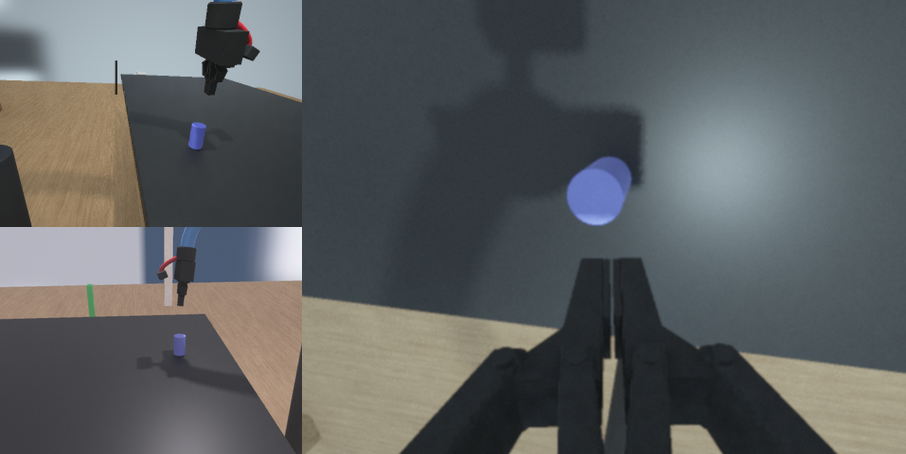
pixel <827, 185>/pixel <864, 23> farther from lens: pixel <827, 185>
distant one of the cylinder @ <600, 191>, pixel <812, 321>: pixel <812, 321>
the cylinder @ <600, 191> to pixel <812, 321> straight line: 241 millimetres
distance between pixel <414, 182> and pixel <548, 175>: 139 millimetres
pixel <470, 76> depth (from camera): 241 millimetres
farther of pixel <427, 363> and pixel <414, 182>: pixel <427, 363>
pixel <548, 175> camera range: 259 millimetres
